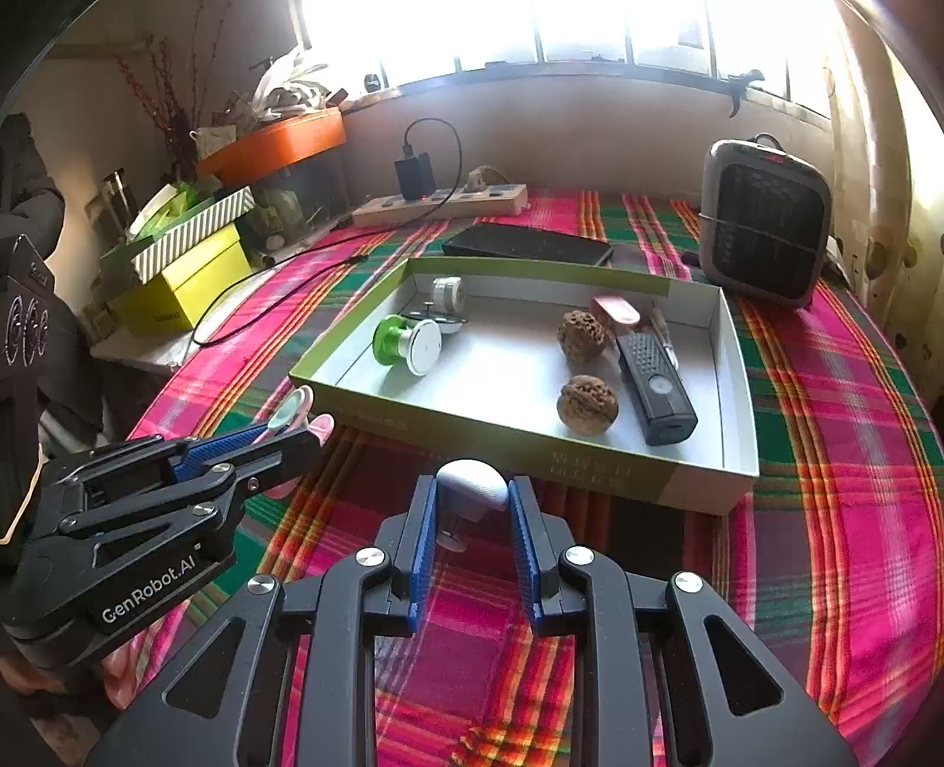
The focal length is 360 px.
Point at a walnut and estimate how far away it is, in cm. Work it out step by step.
Pixel: (588, 408)
Endpoints: (565, 384), (609, 427)
Size in the image = sqrt((609 - 565)^2 + (427 - 384)^2) = 62 px
Physical size: about 3.0 cm
Distance from the camera = focal length * physical size / size in the image = 360 * 3.0 / 62 = 17.4 cm
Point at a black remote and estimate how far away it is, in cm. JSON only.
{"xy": [664, 408], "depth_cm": 15.5}
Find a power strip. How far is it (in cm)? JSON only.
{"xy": [502, 198], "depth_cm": 41.3}
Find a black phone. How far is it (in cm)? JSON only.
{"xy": [506, 241], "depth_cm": 33.9}
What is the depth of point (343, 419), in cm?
19.9
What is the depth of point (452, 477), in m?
0.12
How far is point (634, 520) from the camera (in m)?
0.14
